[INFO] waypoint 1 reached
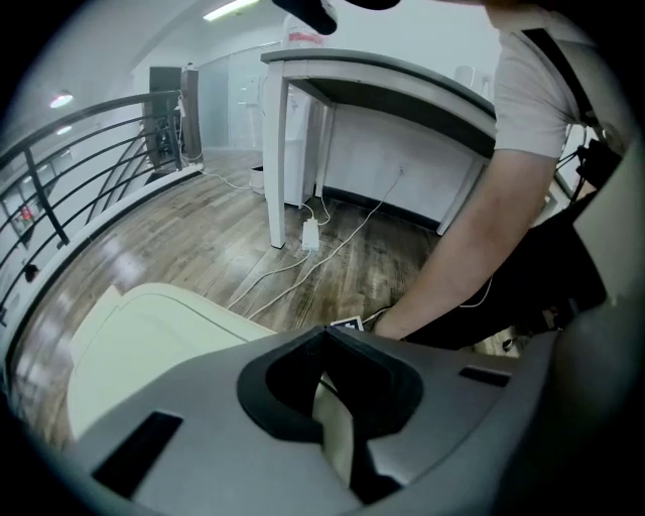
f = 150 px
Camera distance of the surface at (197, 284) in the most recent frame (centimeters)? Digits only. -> 51.6
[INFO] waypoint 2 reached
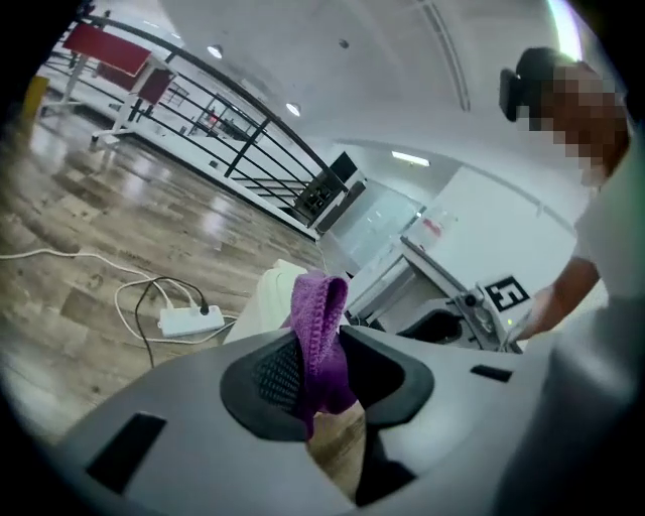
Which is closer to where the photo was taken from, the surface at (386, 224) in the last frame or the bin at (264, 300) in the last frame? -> bin at (264, 300) in the last frame
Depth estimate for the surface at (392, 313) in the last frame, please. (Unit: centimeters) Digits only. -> 139.8
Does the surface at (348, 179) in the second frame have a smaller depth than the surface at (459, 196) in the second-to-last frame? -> no
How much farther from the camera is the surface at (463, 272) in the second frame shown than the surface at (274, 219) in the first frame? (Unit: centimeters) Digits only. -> 40.4
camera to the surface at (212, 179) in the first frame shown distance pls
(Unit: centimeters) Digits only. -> 134.4
